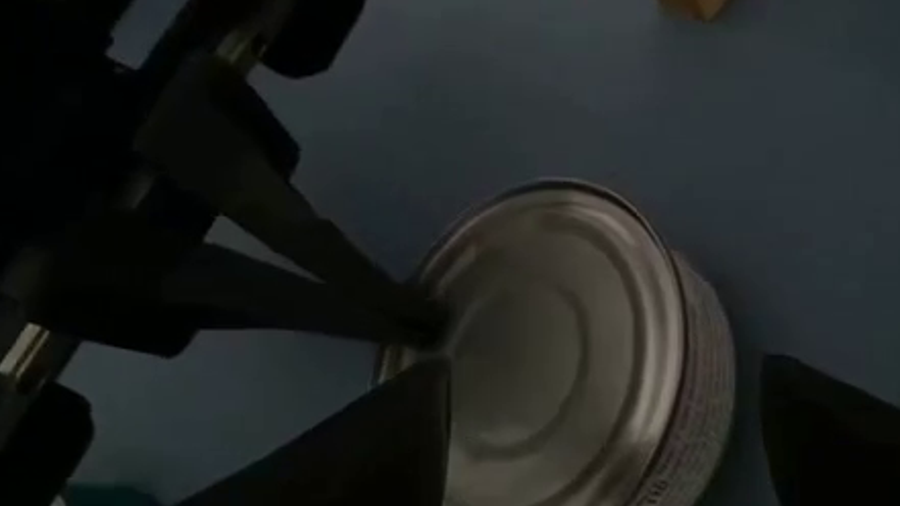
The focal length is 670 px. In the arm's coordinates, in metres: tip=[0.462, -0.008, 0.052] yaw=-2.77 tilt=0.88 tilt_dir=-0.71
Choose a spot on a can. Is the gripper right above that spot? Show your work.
Can: at (586, 347)
Spot straight below the gripper: (682, 408)
Error right in the picture ≈ -0.022 m
Error up in the picture ≈ 0.016 m
Picture right, in the arm's axes = (cos(yaw), sin(yaw)) = (cos(-2.77), sin(-2.77)) = (-0.932, -0.363)
Picture up, in the arm's axes = (-sin(yaw), cos(yaw)) = (0.363, -0.932)
Move = error right × picture right + error up × picture up = -0.022 × (-0.932, -0.363) + 0.016 × (0.363, -0.932) = (0.026, -0.007) m
Goal = tip + move = (0.462, -0.008) + (0.026, -0.007) = (0.488, -0.015) m
Distance to move = √(0.026² + (-0.007)²) = 0.027 m
Lined up (within 0.02 m)? 0.027 ≥ 0.02, so no
